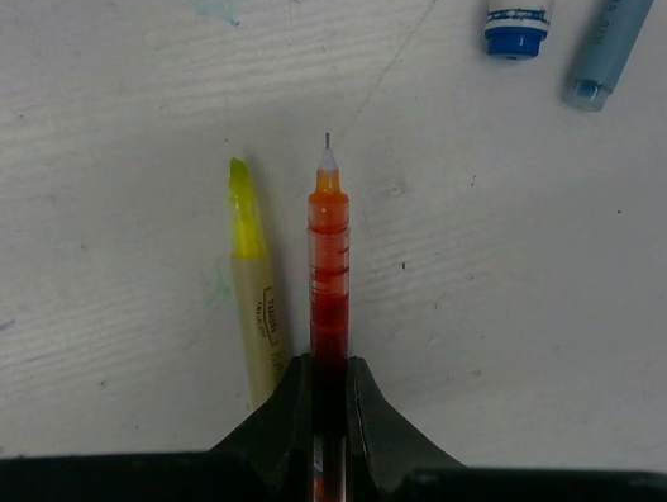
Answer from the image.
> What is the distance between the camera and point 113,365? In centimetres, please. Number only.
14.7
> Looking at this photo, what's the depth of point 377,167? In centimetres, please. Number only.
14.0
> Let me know whether point 576,195 is farther from the camera than 7 centimeters. Yes or no?
Yes.
